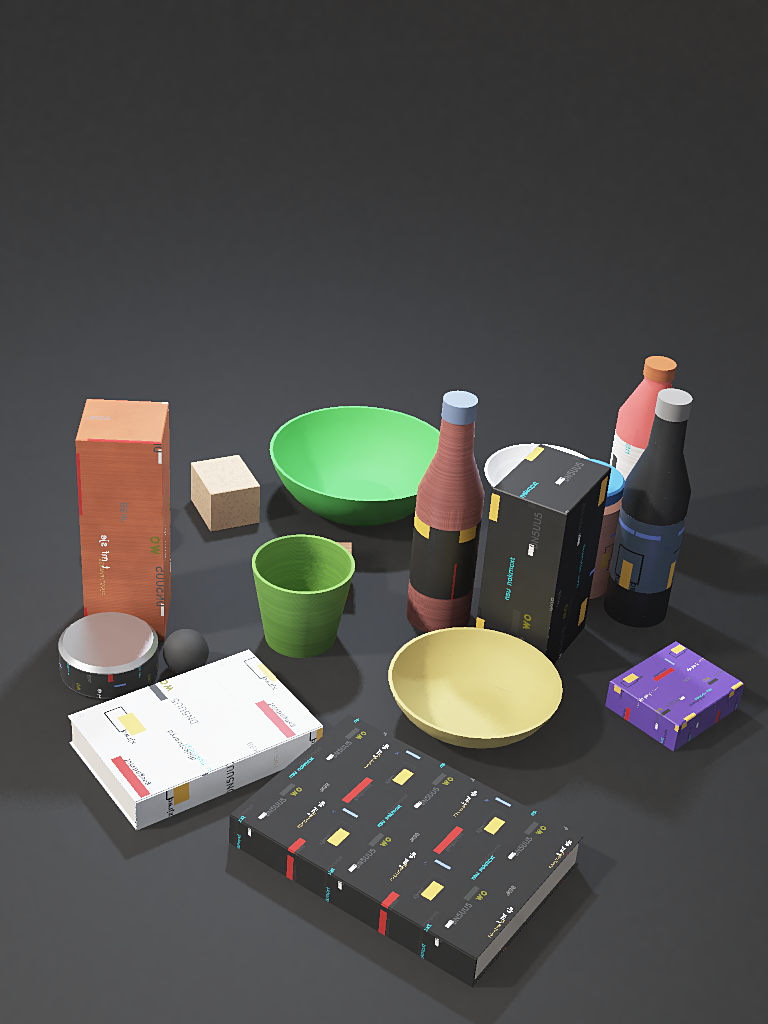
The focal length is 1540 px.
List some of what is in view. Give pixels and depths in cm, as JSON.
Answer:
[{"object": "box", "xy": [674, 695], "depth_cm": 132.0}]

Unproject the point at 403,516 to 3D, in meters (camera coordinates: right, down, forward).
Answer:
(0.019, 0.004, 1.534)

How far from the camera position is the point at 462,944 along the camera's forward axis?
3.521 feet

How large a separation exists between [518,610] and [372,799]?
0.807 ft

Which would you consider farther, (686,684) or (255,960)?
(686,684)

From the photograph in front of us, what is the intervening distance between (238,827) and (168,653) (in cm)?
21.3

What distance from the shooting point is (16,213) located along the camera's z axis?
218.1 centimetres

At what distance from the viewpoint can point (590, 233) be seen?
2257mm

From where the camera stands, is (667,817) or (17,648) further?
(17,648)

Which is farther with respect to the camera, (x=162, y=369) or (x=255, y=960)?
(x=162, y=369)

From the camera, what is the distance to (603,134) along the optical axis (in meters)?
2.635

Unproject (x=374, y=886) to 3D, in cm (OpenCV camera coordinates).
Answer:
(-0.7, 27.1, 111.3)

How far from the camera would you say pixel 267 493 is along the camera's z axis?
1.603 meters

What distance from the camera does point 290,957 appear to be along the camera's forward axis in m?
1.091

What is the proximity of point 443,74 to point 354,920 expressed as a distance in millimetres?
2069

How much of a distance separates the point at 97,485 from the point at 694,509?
0.664 metres

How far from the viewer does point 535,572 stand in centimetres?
132.1

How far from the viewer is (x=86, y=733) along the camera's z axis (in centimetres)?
123.0
